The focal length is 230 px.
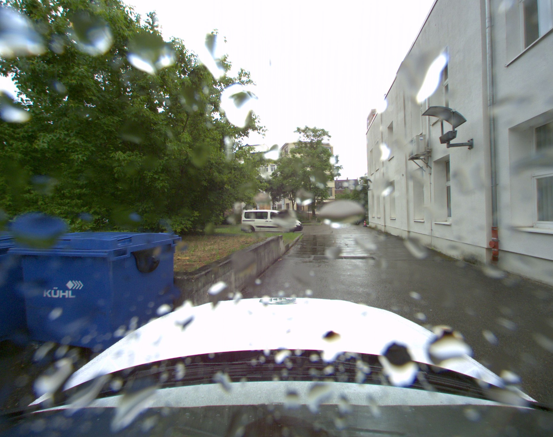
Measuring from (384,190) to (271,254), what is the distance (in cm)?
1170

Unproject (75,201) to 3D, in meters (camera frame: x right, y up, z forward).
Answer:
(-4.73, 0.41, 5.24)

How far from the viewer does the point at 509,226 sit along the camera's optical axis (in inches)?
208

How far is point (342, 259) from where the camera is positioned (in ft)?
24.4

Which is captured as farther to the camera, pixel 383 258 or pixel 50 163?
pixel 383 258

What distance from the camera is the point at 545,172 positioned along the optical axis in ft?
15.7

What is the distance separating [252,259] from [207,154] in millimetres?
2828

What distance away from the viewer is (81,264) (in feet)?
7.08

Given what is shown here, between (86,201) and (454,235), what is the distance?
10904 millimetres

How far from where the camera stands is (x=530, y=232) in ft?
15.5

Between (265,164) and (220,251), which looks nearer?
(220,251)

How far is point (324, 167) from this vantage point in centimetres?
3132

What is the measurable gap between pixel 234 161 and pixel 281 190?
26.4 metres

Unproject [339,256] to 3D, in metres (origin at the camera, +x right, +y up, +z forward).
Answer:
(2.30, -1.34, 8.23)

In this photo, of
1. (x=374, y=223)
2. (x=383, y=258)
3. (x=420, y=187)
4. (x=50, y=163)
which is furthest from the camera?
(x=374, y=223)

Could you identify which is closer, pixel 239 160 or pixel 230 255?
pixel 230 255

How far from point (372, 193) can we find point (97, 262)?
20673 millimetres

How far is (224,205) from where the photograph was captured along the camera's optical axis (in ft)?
30.3

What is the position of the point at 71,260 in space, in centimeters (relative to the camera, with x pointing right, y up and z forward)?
(-197, -39, 216)

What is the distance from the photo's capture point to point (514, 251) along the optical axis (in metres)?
5.16

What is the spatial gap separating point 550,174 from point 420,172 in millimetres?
5937

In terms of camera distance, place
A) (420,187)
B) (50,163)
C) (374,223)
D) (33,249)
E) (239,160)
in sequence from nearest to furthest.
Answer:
(33,249) → (50,163) → (239,160) → (420,187) → (374,223)

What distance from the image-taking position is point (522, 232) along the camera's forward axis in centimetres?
493
